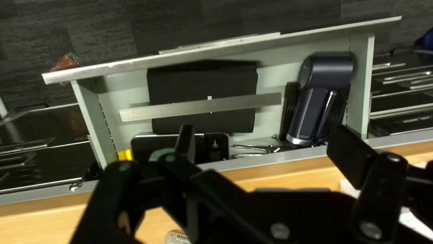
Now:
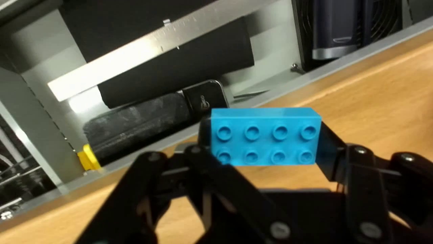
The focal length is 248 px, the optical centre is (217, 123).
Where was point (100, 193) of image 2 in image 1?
hidden
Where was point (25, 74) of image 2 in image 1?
[100, 95]
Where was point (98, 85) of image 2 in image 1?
[152, 119]
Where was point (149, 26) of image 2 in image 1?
[198, 97]
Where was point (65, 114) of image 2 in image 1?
[119, 126]
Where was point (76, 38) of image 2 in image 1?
[149, 89]
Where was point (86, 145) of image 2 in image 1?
[128, 150]
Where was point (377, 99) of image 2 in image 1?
hidden
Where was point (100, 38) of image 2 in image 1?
[165, 93]
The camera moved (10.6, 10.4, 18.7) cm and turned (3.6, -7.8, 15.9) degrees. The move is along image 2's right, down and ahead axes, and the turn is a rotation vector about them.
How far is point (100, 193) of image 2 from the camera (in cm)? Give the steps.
In image 1: hidden, so can't triangulate
Depth by eye ≈ 24.0 cm
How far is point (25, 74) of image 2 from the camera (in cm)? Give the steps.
In image 1: (100, 95)
Lens distortion: small
Without the rotation = (100, 95) rotated by (-3.6, 7.8, -15.9) degrees = (138, 138)
Shift in x = 138 − 25 = 113 px
Pixels from centre = 138 − 217 = -79 px
Depth = (focal length × move right − pixels from centre × move ahead) / shift = (248 × 10.6 − (-79) × 18.7) / 113 = (2628.8 − (-1477.3)) / 113 = 4106.1 / 113 = 36.3 cm
